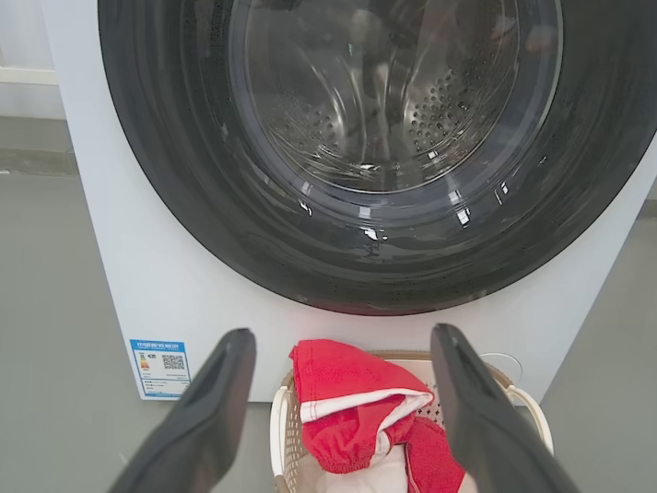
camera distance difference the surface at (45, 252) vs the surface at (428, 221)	0.330 m
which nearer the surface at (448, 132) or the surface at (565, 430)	the surface at (448, 132)
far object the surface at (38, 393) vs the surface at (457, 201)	the surface at (38, 393)
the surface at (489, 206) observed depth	0.487 m
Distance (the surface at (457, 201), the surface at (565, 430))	0.467 m
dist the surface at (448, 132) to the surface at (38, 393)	0.614 m
